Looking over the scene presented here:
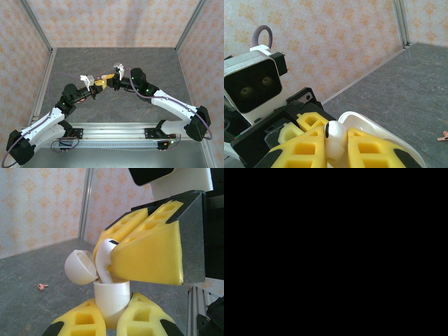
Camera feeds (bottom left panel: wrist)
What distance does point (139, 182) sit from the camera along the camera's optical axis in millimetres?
135

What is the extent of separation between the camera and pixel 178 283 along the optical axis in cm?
7.2

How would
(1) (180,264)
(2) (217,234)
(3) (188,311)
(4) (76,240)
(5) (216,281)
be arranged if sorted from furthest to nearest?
(4) (76,240) > (5) (216,281) > (3) (188,311) > (2) (217,234) > (1) (180,264)

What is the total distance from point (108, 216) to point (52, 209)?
311 mm

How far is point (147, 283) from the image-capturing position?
62.9cm

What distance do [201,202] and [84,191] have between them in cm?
84.4

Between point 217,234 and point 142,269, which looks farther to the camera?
point 217,234

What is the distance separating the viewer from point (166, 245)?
6.8 cm

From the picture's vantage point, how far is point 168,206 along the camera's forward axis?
93mm

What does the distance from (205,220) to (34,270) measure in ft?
1.887

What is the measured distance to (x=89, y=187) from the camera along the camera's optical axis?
0.811m

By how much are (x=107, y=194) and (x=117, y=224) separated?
29.34 inches

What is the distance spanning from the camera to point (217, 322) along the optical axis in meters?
0.359

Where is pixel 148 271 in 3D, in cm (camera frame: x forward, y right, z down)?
(7.1, 1.9, 1.0)

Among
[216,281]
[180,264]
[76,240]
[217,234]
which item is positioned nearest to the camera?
[180,264]

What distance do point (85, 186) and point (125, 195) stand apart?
252mm

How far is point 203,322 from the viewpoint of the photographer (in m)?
0.473

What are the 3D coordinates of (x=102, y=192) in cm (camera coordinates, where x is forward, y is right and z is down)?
(80.1, -5.2, -34.5)

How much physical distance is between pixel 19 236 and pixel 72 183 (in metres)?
0.382

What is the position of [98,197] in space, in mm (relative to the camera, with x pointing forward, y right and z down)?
(822, -78, -327)

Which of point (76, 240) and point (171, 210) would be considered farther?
point (76, 240)

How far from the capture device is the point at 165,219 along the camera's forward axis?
0.076m

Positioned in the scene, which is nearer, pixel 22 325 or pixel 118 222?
pixel 118 222
